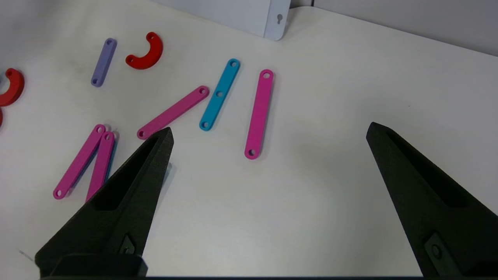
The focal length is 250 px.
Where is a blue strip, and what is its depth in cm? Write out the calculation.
Pixel: (232, 67)
Opposite edges: (203, 130), (236, 59)
Size in the image = √((236 − 203)² + (130 − 59)²) = 78 px
Physical size ≈ 11.9 cm
Depth = focal length × physical size / size in the image = 250 × 11.9 / 78 = 38.1 cm
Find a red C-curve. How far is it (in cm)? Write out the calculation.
Pixel: (142, 62)
Opposite edges: (133, 68), (160, 38)
Size in the image = √((160 − 133)² + (68 − 38)²) = 40 px
Physical size ≈ 6.5 cm
Depth = focal length × physical size / size in the image = 250 × 6.5 / 40 = 40.6 cm
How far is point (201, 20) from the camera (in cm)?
41.8
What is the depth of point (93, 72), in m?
0.432
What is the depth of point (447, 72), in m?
0.340
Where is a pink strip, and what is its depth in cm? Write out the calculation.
Pixel: (194, 97)
Opposite edges: (138, 137), (208, 88)
Size in the image = √((208 − 138)² + (137 − 88)²) = 85 px
Physical size ≈ 13.2 cm
Depth = focal length × physical size / size in the image = 250 × 13.2 / 85 = 38.8 cm
